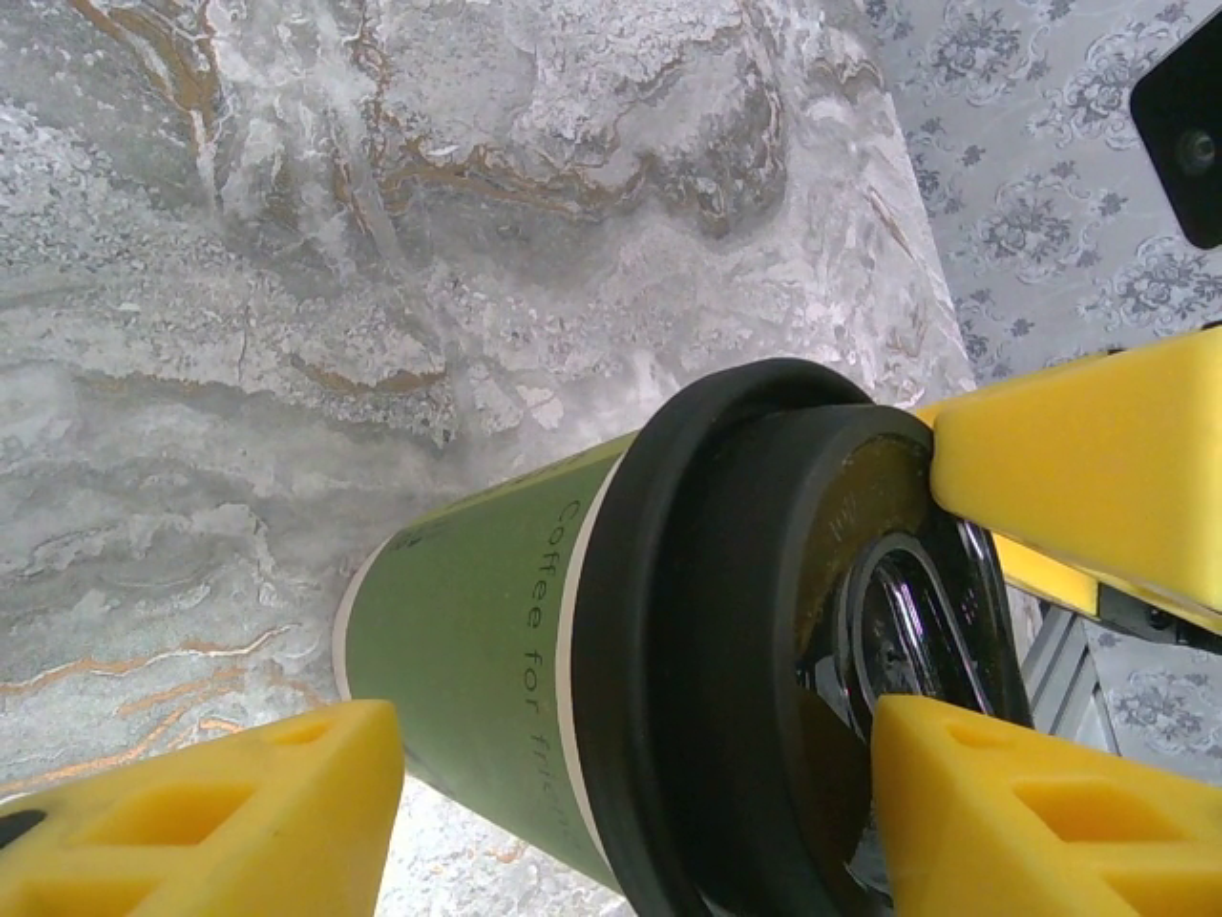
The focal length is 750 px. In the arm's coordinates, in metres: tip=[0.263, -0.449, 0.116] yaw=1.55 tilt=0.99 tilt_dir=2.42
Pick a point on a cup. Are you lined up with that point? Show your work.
Cup: at (480, 652)
Spot straight below the gripper: (630, 741)
Offset right in the picture ≈ -0.006 m
Offset up in the picture ≈ 0.010 m
Picture right, in the arm's axes = (cos(yaw), sin(yaw)) = (cos(1.55), sin(1.55)) = (0.021, 1.000)
Picture up, in the arm's axes = (-sin(yaw), cos(yaw)) = (-1.000, 0.021)
Move = offset right × picture right + offset up × picture up = -0.006 × (0.021, 1.000) + 0.010 × (-1.000, 0.021) = (-0.010, -0.006) m
New position = tip + move = (0.263, -0.449) + (-0.010, -0.006) = (0.253, -0.455) m
Length of the move = √((-0.010)² + (-0.006)²) = 0.012 m
Lined up (within 0.02 m)? 0.012 < 0.02, so yes
